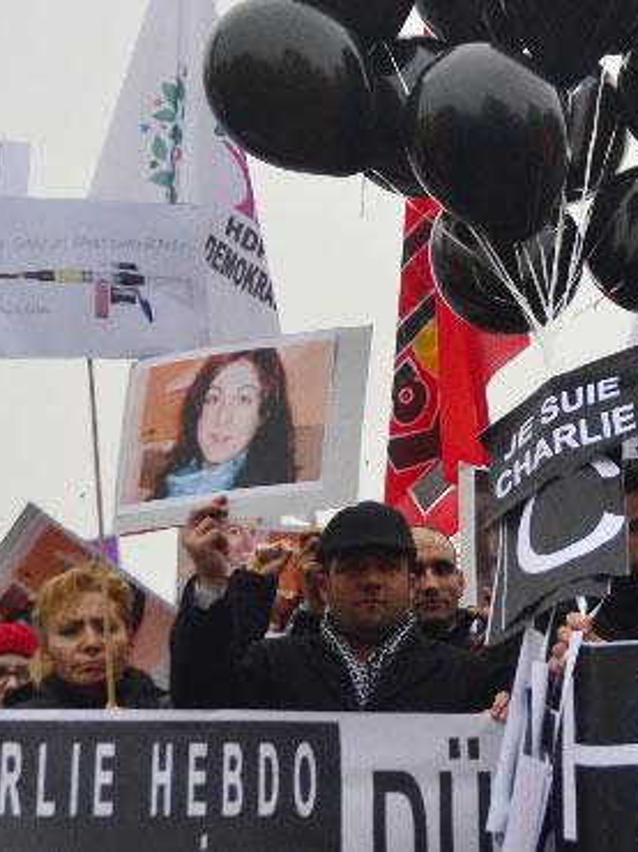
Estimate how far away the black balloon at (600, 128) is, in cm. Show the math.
Edge pixels: (598, 74), (596, 192)
Real size ~ 33.0 cm
Apparent size = sqrt((598 - 596)**2 + (192 - 74)**2) = 118 px
Focal length ~ 2010 px
Distance = focal length * real size / apparent size = 2010 * 33.0 / 118 = 562.1 cm
